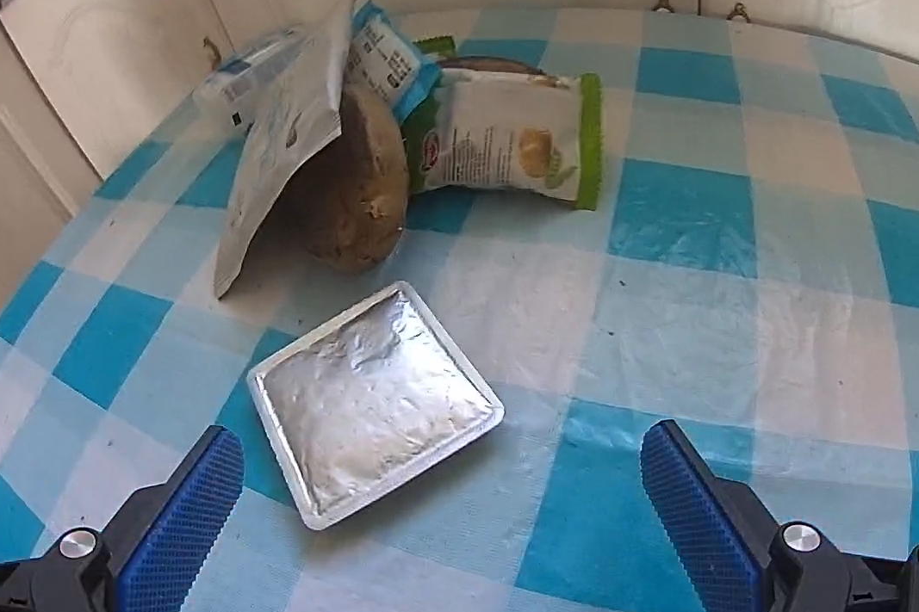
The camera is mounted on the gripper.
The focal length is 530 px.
The distance from the camera to the large white pouch comes out to 18 centimetres.
The blue checked tablecloth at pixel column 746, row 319 and the brown potato at pixel column 358, row 194 sit about 13 centimetres from each other.
By my estimate, the blue checked tablecloth is 15 centimetres from the camera.
Of the foil-topped square tray and the green-edged snack packet, the more remote from the camera is the green-edged snack packet.
